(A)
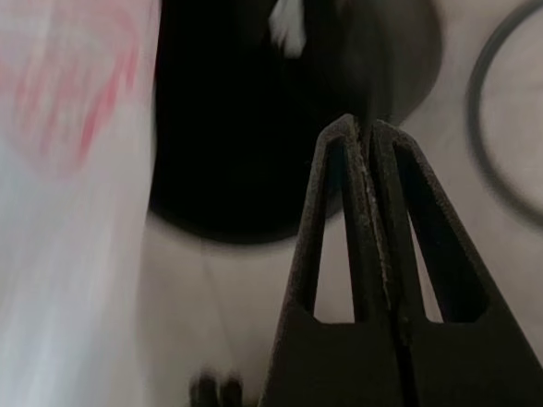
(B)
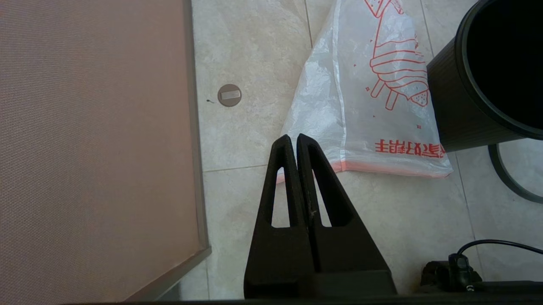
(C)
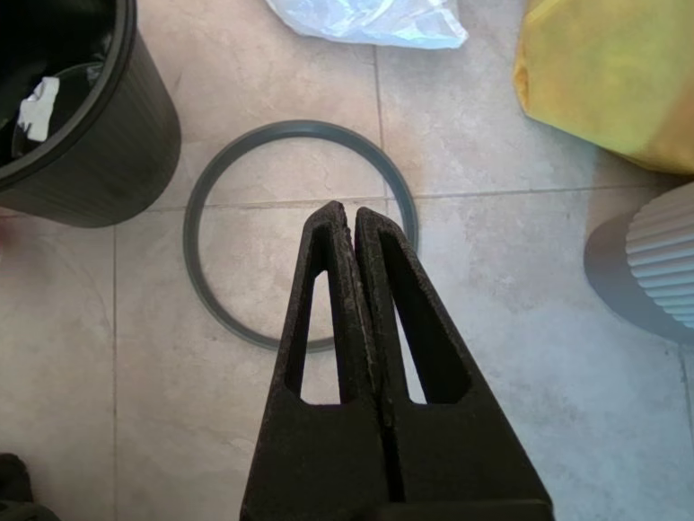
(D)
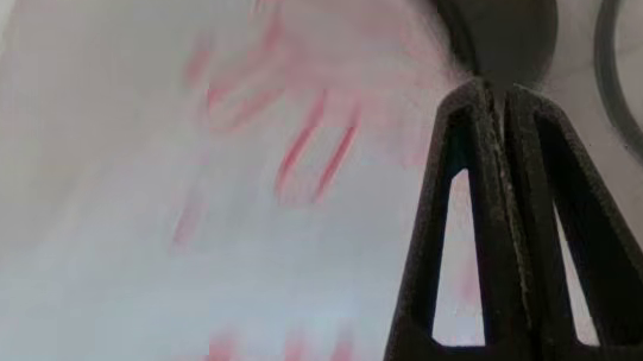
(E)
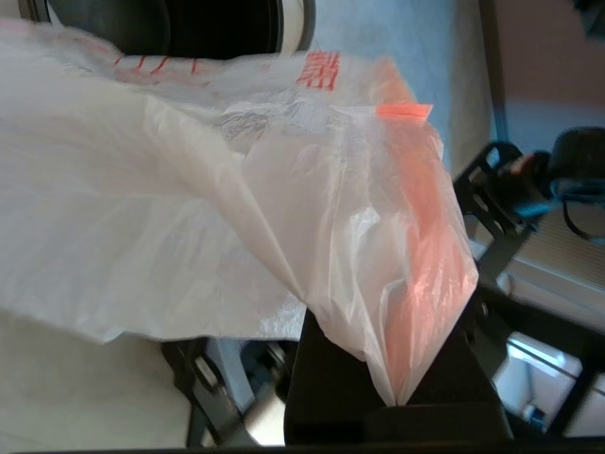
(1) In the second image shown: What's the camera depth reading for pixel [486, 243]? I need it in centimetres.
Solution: 61.9
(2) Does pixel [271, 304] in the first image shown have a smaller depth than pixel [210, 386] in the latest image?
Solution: no
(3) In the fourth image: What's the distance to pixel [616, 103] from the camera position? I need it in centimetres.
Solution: 58.3
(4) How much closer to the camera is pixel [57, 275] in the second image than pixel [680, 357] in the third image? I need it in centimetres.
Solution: 39.6
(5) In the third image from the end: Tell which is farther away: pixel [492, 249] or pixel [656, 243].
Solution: pixel [492, 249]
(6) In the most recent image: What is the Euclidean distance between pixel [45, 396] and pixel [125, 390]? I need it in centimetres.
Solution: 13.6
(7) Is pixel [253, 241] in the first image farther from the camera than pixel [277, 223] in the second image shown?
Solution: no
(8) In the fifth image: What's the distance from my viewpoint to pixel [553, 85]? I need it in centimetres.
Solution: 105.9
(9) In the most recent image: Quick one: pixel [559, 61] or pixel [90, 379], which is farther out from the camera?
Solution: pixel [559, 61]
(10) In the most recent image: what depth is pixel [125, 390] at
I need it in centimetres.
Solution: 83.5
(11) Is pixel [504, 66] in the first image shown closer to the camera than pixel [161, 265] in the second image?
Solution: no
